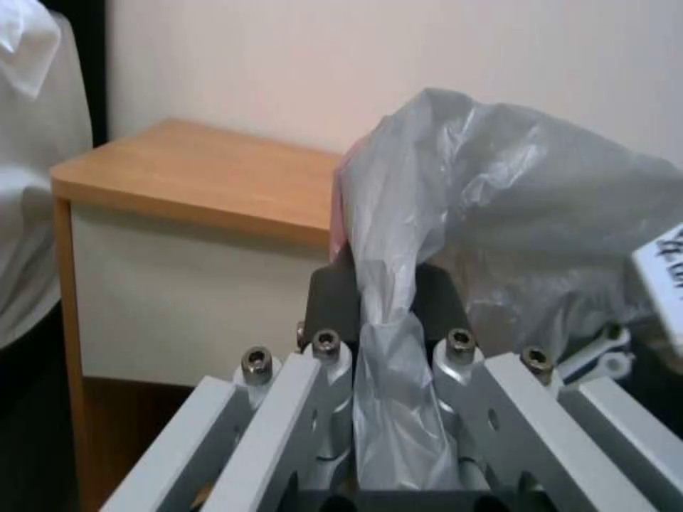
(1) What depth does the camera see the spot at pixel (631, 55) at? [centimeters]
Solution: The depth is 67.0 centimeters.
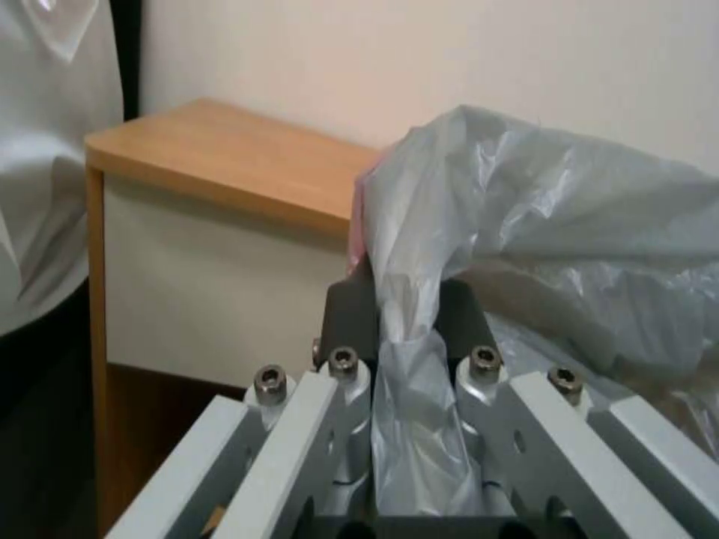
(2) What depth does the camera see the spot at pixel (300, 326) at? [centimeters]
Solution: The depth is 34.9 centimeters.
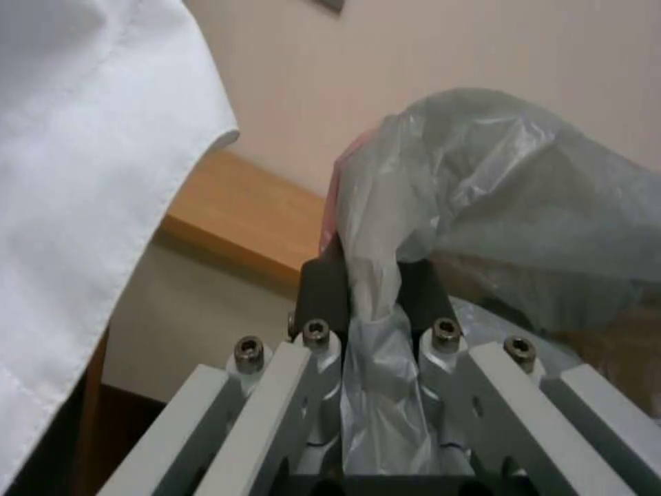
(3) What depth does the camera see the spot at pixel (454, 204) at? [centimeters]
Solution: The depth is 12.7 centimeters.
